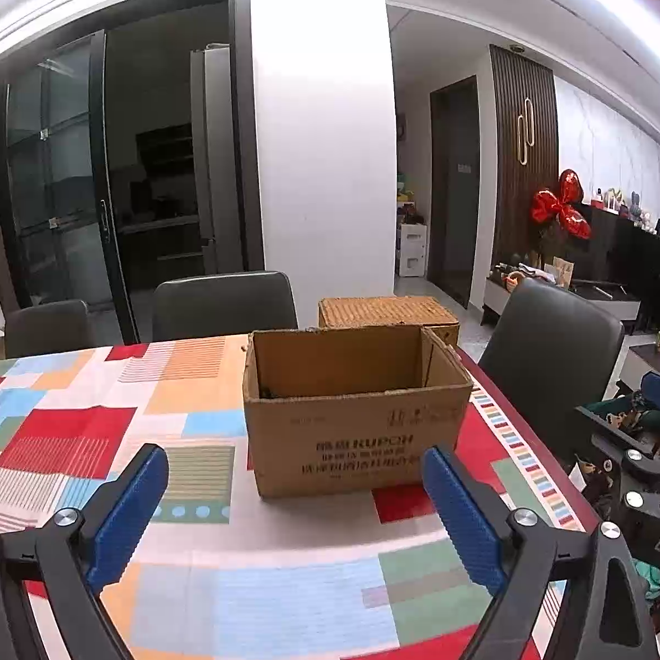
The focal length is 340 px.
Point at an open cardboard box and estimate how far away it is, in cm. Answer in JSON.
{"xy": [357, 421], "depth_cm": 32.1}
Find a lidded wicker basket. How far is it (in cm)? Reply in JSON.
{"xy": [387, 313], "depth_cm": 63.0}
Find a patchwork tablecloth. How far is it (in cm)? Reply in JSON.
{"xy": [77, 437], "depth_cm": 47.6}
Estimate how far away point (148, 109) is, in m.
2.56
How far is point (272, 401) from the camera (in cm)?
30.7
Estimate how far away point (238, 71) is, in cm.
103.5
